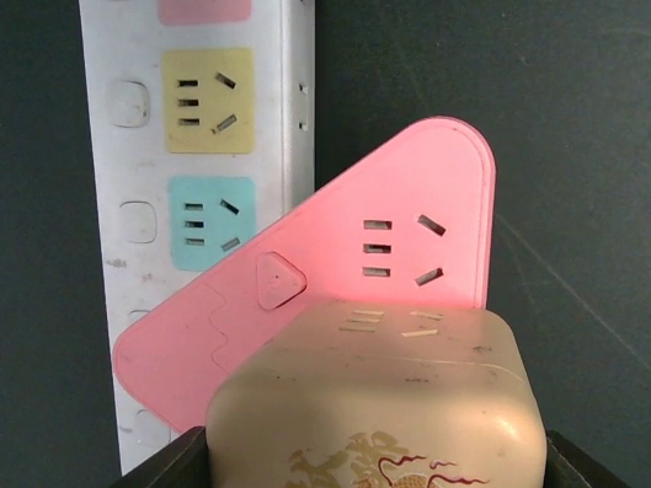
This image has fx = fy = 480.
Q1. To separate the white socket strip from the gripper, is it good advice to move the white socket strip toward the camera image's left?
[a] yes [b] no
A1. [a] yes

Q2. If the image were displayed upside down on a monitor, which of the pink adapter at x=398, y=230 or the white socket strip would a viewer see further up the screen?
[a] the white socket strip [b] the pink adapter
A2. [b] the pink adapter

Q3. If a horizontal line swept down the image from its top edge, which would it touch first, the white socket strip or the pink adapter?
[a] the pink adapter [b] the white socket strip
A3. [b] the white socket strip

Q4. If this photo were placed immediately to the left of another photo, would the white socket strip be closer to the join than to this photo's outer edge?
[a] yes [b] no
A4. [b] no

